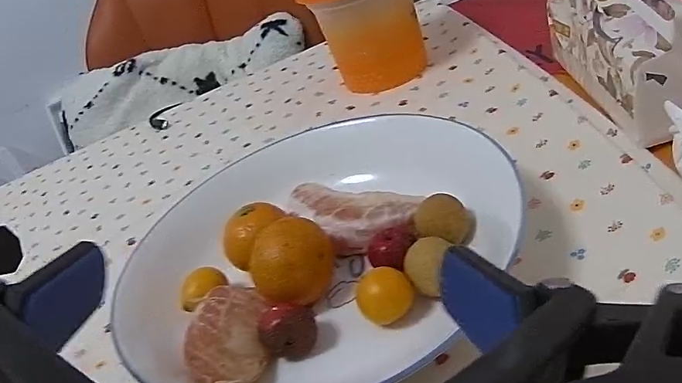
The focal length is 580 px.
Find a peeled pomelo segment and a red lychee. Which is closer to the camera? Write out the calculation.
Peeled pomelo segment: pixel (359, 212), depth: about 28.7 cm
Red lychee: pixel (289, 330), depth: about 23.6 cm
Comparison: 23.6 < 28.7
Closer to the camera: red lychee
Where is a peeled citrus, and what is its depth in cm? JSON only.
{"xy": [227, 340], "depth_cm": 24.2}
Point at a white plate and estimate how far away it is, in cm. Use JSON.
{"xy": [486, 158], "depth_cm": 26.7}
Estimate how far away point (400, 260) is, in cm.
25.7
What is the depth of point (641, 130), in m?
0.259
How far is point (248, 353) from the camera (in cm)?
23.8
